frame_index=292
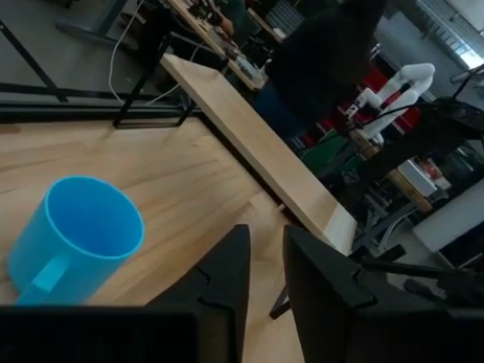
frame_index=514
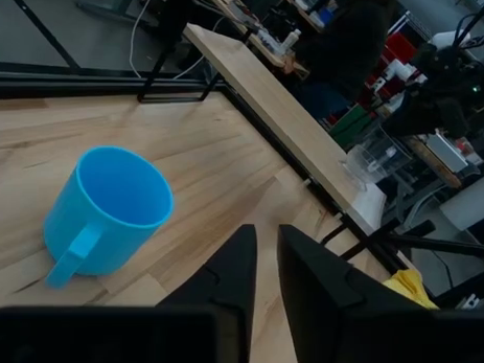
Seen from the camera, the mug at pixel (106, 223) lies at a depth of 24.2 cm.
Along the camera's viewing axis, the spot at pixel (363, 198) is 48.6 cm out.
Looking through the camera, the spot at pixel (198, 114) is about 67.0 cm away.
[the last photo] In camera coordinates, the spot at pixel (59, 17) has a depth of 239.3 cm.
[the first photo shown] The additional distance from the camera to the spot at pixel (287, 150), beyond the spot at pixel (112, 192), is 31.1 cm.
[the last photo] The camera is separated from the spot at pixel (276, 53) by 220.8 cm.
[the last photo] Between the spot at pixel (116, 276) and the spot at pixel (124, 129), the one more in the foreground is the spot at pixel (116, 276).
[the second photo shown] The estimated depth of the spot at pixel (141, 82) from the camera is 56.3 cm.
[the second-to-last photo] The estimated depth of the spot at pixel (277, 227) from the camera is 73.7 cm.
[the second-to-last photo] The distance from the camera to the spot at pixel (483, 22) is 366.6 cm.
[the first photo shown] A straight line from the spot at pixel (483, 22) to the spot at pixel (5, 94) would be 449.6 cm long.
